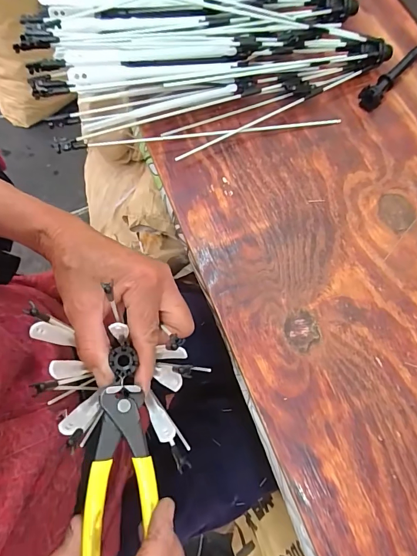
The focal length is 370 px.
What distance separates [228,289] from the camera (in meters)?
0.317

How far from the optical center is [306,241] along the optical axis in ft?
1.077

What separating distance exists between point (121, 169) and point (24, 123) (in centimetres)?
60.7

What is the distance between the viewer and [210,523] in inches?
18.56

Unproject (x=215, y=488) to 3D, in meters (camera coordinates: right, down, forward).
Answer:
(0.009, 0.263, 0.454)

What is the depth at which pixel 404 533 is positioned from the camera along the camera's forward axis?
250mm

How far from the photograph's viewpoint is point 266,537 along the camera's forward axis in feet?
1.759

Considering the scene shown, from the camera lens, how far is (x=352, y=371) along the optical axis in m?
0.288

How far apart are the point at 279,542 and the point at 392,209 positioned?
489 millimetres

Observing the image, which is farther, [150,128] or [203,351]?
[203,351]

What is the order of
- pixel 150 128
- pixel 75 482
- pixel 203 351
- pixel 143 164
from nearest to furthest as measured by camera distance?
pixel 75 482 → pixel 150 128 → pixel 203 351 → pixel 143 164

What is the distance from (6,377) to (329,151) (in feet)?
1.104

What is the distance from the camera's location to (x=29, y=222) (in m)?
0.297

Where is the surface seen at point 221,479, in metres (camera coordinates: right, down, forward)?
(0.016, 0.252, 0.454)

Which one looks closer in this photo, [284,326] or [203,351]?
[284,326]

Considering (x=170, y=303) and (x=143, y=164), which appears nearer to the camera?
(x=170, y=303)

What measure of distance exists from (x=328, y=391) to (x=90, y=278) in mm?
201

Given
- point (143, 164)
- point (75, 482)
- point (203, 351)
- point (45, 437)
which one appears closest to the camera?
point (45, 437)

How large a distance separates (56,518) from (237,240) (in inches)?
11.17

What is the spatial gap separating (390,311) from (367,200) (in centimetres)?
10.3

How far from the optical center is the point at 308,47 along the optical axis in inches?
13.66

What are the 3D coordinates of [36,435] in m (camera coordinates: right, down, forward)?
(-0.136, 0.125, 0.290)

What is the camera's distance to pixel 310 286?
0.313m
